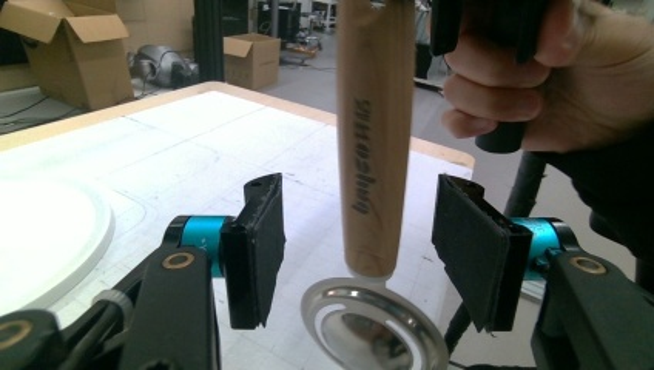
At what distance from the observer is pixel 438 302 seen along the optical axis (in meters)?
0.279

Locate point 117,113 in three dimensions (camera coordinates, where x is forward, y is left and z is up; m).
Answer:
(0.517, 0.325, 0.111)

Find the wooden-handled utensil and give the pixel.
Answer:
[374, 154]

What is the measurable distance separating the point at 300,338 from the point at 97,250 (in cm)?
18.1

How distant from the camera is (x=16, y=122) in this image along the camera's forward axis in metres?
1.768

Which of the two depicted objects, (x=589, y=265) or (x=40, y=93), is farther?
(x=40, y=93)

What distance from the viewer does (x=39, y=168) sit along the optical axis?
1.208 ft

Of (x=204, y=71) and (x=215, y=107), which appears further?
(x=204, y=71)

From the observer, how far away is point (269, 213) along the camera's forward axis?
86 millimetres

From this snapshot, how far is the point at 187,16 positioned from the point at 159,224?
326.1 cm

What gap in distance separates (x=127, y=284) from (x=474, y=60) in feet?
0.533

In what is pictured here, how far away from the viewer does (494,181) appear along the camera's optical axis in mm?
1808

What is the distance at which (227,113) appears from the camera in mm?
571

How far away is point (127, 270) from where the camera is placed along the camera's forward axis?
0.878 feet

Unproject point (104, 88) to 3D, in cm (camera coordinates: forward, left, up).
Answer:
(196.5, 132.0, 56.9)

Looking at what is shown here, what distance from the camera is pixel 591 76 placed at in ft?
0.511

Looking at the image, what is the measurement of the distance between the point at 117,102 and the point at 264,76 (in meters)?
1.088

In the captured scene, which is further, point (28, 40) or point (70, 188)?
point (28, 40)
